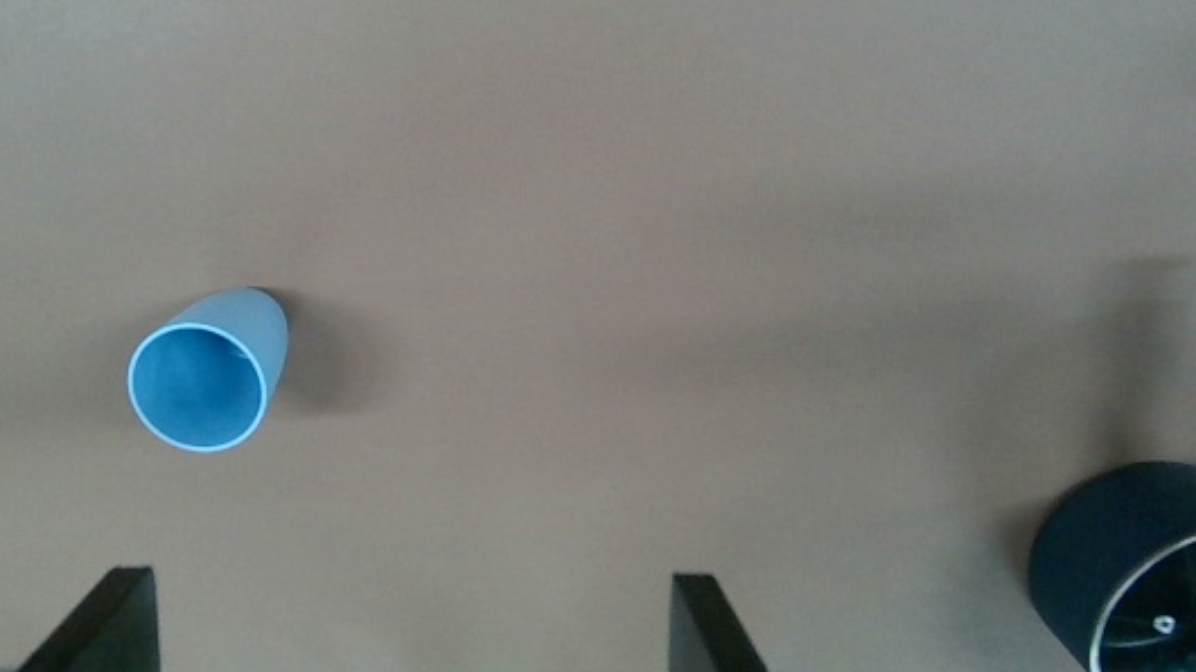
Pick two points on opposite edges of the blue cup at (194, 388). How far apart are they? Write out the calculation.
True span ≈ 10.4 cm
Opposite edges: (144, 424), (286, 323)
Span in the image = sqrt((286 - 144)^2 + (424 - 323)^2) = 174 px
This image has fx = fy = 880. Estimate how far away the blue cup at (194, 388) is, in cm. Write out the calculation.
Distance from the camera = focal length * true span / span in the image = 880 * 10.4 / 174 = 52.6 cm
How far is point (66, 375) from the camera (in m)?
0.599
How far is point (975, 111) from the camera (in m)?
0.527
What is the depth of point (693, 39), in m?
0.520
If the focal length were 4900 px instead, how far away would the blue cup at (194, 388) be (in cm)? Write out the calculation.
Distance from the camera = focal length * true span / span in the image = 4900 * 10.4 / 174 = 292.9 cm
